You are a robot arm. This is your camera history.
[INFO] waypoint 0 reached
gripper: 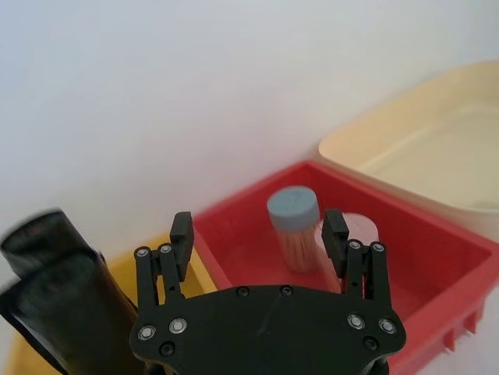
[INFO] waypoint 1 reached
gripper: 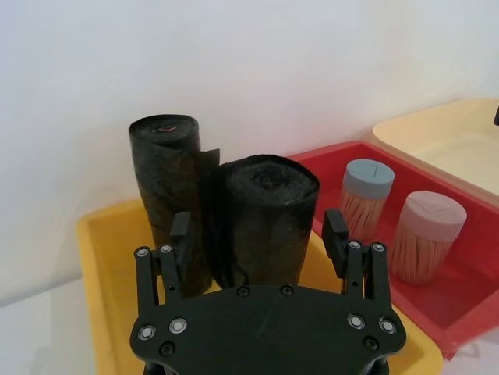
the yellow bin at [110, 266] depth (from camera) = 295 mm
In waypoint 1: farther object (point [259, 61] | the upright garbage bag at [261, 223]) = point [259, 61]
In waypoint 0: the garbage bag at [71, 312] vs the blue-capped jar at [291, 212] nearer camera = the garbage bag
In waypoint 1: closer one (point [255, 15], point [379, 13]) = point [255, 15]
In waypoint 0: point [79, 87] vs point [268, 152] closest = point [79, 87]
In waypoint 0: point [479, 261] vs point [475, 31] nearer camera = point [479, 261]
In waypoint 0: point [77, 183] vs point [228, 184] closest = point [77, 183]
